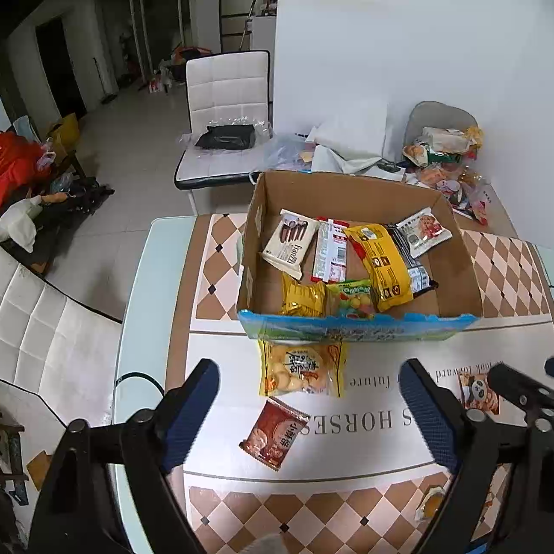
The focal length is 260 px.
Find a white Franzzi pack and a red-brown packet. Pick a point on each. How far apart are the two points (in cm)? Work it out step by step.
White Franzzi pack: pixel (290, 247), depth ~ 40.0 cm
Red-brown packet: pixel (273, 435), depth ~ 30.9 cm
Gap in the image plane ~ 25.9 cm
Depth gap = 40.0 - 30.9 = 9.1 cm
Total distance = sqrt(gap in the image plane**2 + depth gap**2) = sqrt(25.9**2 + 9.1**2) = 27.5 cm
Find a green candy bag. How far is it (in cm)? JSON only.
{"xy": [352, 297], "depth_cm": 37.7}
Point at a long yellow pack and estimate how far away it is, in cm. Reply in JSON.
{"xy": [381, 267], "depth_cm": 39.0}
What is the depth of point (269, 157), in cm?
85.2
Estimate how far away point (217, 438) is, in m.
0.301
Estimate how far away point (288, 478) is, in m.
0.285
